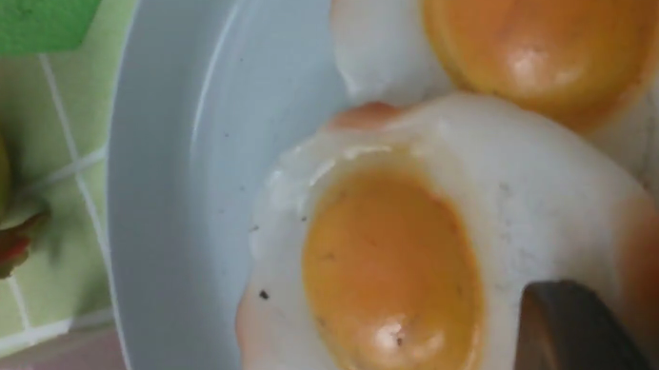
Input: Depth check: is pixel (376,364) in front of pixel (549,235) from the camera's point of view?
Output: No
Input: Give the 3D distance separating pixel (167,362) and pixel (398,296). Report lengths in metres. Tell me briefly.
Output: The estimated distance from pixel (398,296) to pixel (167,362) is 0.077 m.
Input: what depth is pixel (398,296) at
Report lengths in metres. Tell me briefly.
Output: From the viewpoint of this photo, pixel (398,296) is 0.140 m away.
Input: Guess how far pixel (537,231) is from the lens. Report lengths in metres. Tell me briefly.
Output: The distance between the lens and pixel (537,231) is 0.125 m.
